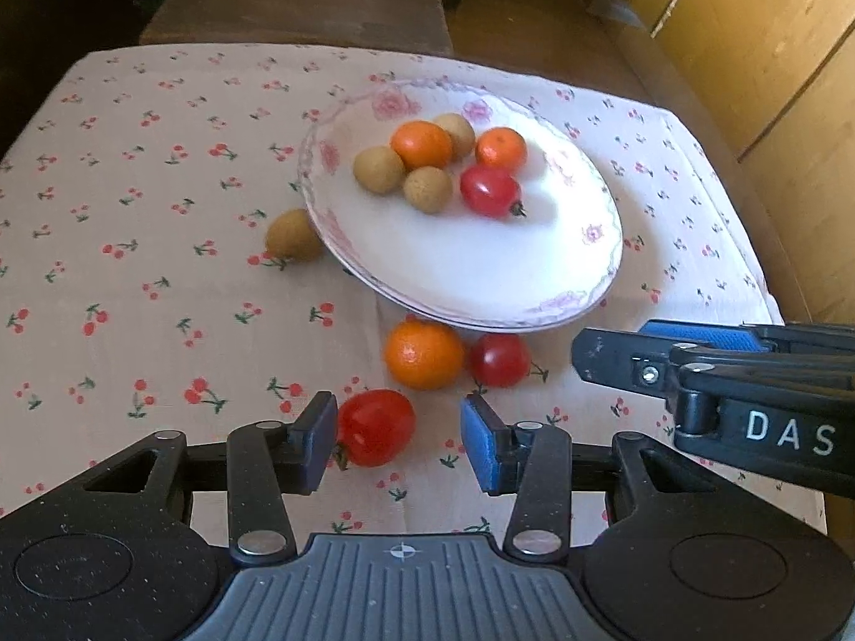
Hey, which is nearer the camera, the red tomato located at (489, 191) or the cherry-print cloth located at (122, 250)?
cherry-print cloth
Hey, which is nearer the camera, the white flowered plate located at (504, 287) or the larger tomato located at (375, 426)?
larger tomato
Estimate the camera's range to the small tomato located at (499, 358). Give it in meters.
0.208
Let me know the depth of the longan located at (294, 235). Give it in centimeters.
21.6
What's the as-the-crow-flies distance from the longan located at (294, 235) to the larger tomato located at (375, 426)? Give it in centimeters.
10.0
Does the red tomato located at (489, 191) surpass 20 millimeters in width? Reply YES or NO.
YES
